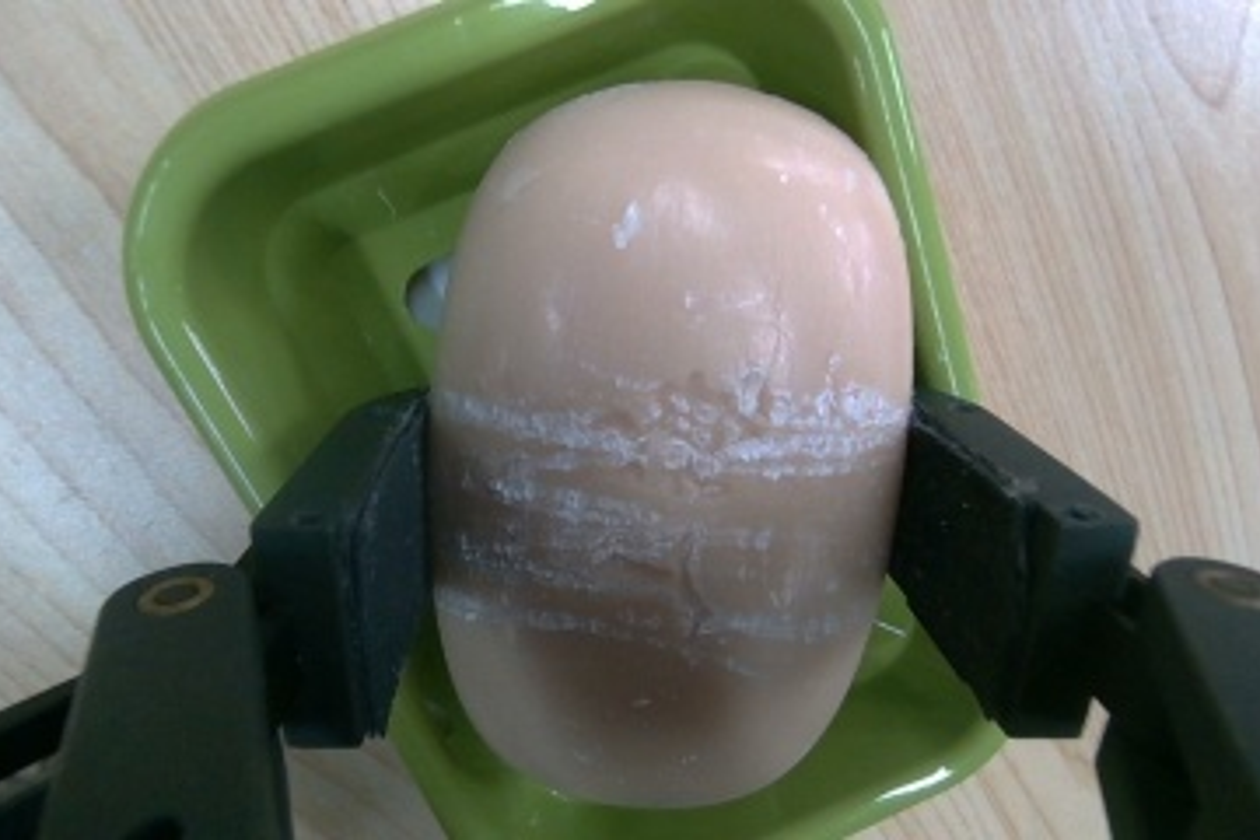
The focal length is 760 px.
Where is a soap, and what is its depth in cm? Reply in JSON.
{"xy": [670, 435], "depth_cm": 7.2}
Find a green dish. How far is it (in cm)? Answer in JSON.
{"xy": [204, 229], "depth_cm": 8.4}
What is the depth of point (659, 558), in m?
0.074
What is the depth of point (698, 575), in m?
0.074
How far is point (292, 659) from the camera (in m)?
0.067
